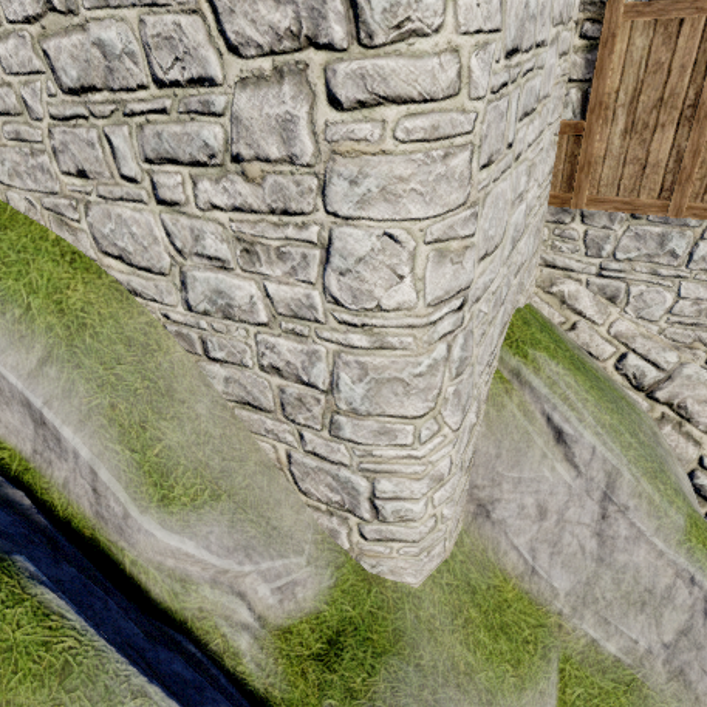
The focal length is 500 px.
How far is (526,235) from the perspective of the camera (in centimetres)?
522

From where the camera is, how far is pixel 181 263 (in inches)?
149

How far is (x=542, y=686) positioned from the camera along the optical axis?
5049 millimetres

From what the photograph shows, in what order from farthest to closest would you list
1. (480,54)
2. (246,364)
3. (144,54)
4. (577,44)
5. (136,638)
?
(577,44) → (246,364) → (136,638) → (144,54) → (480,54)

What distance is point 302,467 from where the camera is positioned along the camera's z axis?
14.7 feet

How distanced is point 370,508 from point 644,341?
4477 mm

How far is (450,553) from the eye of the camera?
17.1 ft

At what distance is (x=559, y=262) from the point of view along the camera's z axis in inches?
258

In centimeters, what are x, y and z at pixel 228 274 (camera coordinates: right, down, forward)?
(-93, -59, 360)

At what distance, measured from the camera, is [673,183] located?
5492 millimetres

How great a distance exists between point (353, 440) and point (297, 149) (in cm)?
220

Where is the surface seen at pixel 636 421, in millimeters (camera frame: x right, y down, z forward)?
(3174, 747, 5722)

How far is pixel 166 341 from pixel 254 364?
924 mm

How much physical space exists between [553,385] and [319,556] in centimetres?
286

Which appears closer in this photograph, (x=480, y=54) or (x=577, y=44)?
(x=480, y=54)

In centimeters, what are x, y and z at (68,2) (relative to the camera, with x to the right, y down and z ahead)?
(-181, -223, 296)

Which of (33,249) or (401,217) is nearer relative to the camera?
(401,217)

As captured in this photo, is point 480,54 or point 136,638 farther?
point 136,638

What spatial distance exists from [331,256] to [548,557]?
13.6 feet

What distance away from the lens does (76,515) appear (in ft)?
13.6

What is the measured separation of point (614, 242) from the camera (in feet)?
20.0

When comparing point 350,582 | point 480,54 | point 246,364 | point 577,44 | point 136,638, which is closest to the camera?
point 480,54

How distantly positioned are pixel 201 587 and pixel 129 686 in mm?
1246
